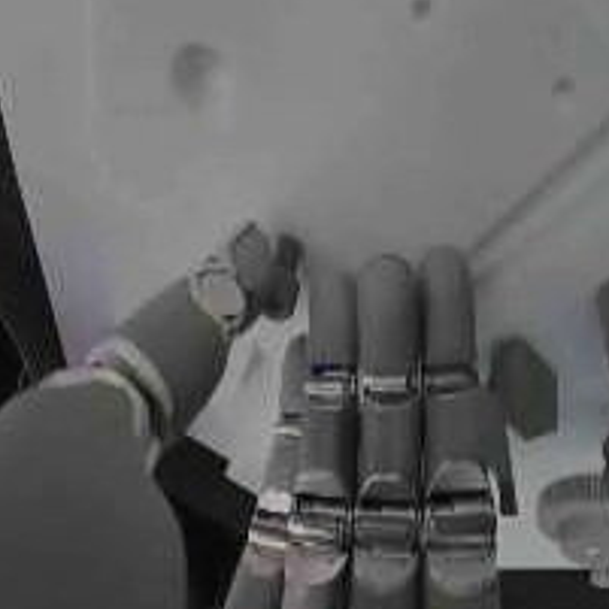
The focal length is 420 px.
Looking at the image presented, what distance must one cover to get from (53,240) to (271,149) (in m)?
0.132

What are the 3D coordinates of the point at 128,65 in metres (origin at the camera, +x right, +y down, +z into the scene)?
(-0.044, -0.055, 0.102)

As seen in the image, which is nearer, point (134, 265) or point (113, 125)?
point (113, 125)

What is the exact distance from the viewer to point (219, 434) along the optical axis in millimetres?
292

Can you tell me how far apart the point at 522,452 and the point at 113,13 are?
197 millimetres

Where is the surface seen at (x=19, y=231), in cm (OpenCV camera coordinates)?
(-15.3, -4.1, 19.3)

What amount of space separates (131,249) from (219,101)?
83mm

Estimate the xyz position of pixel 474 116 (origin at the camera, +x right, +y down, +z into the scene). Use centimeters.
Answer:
(3.7, -3.3, 8.7)

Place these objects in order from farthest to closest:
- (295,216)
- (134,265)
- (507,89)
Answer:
(134,265), (295,216), (507,89)

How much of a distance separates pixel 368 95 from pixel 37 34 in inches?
3.63

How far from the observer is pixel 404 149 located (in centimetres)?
9.9

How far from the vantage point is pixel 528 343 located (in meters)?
0.124

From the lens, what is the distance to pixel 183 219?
0.143 meters

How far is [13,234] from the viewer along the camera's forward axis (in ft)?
0.650

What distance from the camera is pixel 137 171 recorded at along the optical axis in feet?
0.429

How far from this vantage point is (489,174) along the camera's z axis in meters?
0.095

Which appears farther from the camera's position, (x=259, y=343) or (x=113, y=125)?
(x=259, y=343)

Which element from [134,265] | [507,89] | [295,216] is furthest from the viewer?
[134,265]

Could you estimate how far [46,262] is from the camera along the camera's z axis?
7.71 inches

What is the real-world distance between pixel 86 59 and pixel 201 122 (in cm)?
3.7

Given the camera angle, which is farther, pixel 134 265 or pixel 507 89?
pixel 134 265

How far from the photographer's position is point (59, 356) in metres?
0.309

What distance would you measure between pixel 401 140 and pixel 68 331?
0.804ft
